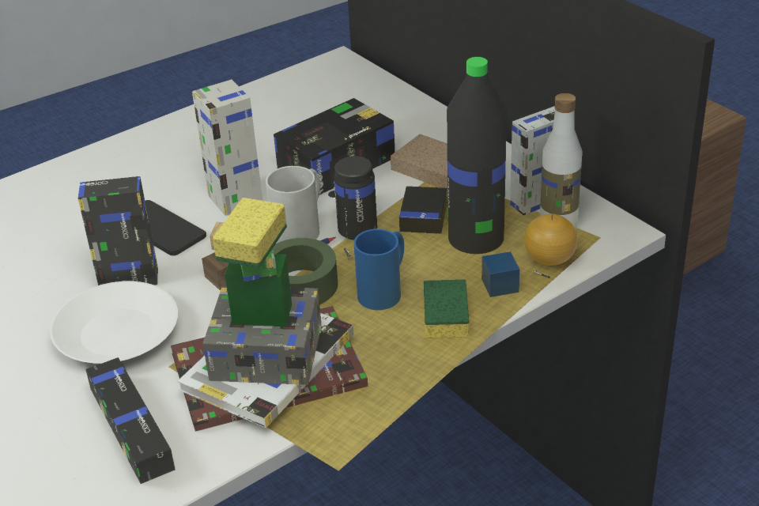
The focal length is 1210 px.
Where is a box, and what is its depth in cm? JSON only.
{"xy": [423, 209], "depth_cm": 193.5}
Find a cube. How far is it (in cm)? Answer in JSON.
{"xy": [500, 273], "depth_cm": 177.6}
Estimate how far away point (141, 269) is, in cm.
183.7
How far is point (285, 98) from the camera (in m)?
2.30
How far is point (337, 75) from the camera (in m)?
2.37
